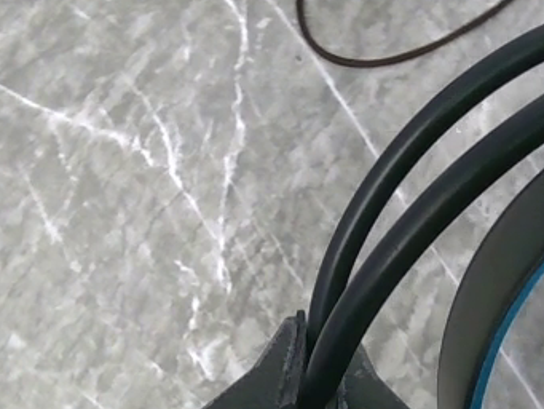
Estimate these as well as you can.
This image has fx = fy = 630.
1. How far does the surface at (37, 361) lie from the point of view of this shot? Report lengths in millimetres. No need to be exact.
Around 367 mm.
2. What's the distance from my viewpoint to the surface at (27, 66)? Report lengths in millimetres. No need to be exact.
415 mm.
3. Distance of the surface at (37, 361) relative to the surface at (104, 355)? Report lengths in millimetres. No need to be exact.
The distance is about 39 mm.
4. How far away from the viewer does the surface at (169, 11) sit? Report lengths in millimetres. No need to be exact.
Its depth is about 408 mm.
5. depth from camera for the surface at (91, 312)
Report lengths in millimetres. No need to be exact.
368 mm or so.
